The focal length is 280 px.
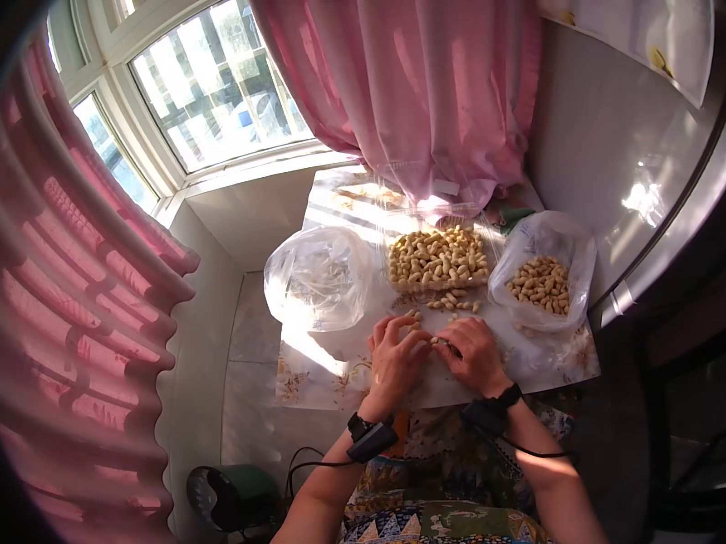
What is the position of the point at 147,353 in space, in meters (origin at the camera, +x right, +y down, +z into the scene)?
(-0.629, 0.235, 0.599)

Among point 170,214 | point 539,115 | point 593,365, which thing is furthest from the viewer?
point 170,214

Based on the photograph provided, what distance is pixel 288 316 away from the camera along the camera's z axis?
529mm

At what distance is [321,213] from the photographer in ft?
2.18

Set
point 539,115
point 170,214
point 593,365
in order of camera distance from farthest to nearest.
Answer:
point 170,214 → point 539,115 → point 593,365

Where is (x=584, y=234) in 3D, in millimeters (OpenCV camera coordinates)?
(422, -70, 405)

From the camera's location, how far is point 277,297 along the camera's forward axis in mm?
492

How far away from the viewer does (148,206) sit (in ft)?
2.77

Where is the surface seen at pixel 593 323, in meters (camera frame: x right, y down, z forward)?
(0.442, 0.104, 0.394)

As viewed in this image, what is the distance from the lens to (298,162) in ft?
2.74

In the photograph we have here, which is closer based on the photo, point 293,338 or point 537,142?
point 293,338

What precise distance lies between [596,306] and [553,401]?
199 mm

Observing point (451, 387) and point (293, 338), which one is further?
point (293, 338)

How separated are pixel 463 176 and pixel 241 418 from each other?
1188 mm

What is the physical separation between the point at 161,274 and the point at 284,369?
21.62 inches

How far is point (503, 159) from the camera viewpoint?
1.981 feet

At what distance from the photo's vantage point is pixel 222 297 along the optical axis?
1102mm

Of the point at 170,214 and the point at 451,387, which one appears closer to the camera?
the point at 451,387

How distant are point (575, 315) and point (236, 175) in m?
1.04

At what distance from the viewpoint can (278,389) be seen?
0.46 m

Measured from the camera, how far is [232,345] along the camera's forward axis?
1115 millimetres

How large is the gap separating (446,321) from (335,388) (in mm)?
224

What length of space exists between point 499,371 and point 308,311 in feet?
1.18
